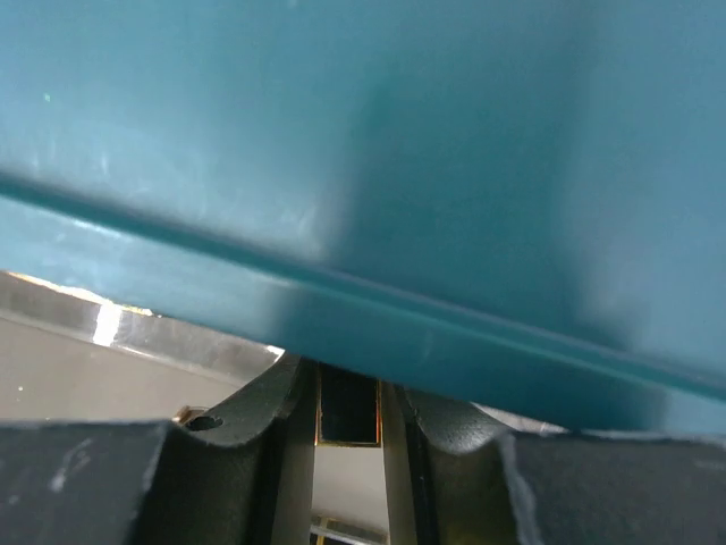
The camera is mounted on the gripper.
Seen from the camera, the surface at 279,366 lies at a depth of 4 in.
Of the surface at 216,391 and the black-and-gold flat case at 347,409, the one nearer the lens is the black-and-gold flat case at 347,409.
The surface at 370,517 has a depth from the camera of 10 in.
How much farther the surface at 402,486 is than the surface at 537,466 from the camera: 2 in.
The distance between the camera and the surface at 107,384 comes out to 9 in.
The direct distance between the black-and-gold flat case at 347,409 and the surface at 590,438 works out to 4 in.
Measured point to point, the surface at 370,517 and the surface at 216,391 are 4 in apart.
